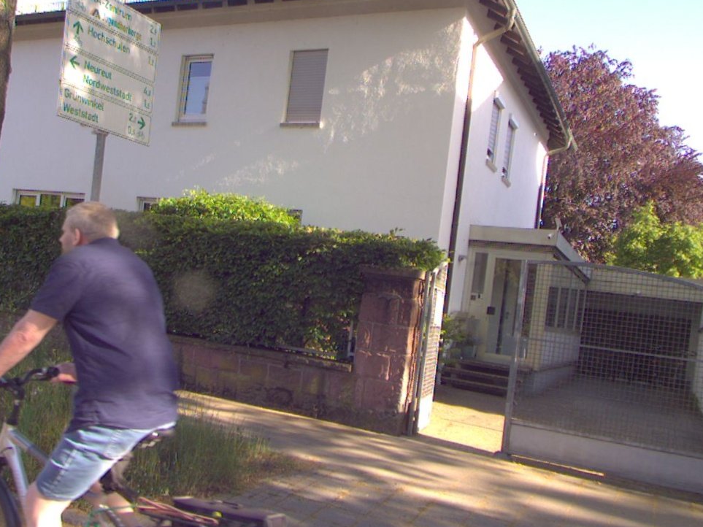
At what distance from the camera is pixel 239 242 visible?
8.78 m

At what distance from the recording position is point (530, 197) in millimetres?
20750

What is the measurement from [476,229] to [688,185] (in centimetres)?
3626

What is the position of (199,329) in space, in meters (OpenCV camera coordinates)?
(-0.53, 0.22, 2.45)

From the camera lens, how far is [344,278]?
827 cm

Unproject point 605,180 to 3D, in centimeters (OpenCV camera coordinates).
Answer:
(1464, -456, 4402)

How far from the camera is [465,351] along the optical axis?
14.3 metres

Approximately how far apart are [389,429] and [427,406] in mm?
954

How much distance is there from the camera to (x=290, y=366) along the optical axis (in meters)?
8.45

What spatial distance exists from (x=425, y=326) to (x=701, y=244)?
25.9 metres

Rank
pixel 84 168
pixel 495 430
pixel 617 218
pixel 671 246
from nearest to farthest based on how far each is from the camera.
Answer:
pixel 495 430 → pixel 84 168 → pixel 671 246 → pixel 617 218

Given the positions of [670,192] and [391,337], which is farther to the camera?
[670,192]

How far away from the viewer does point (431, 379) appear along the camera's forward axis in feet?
28.7

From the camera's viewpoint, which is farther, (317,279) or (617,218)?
(617,218)

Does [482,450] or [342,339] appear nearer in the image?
[482,450]

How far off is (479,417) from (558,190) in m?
38.6

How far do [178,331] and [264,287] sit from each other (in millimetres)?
6213

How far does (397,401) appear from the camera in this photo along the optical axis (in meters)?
7.91

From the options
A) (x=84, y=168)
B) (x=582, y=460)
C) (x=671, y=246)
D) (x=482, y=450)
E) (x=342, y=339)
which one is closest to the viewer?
(x=582, y=460)

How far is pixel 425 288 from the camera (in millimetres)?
8226

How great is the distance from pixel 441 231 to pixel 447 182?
85 centimetres

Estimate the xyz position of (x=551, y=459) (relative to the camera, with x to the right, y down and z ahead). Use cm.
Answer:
(200, 191, 744)

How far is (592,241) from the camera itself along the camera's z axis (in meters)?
45.3
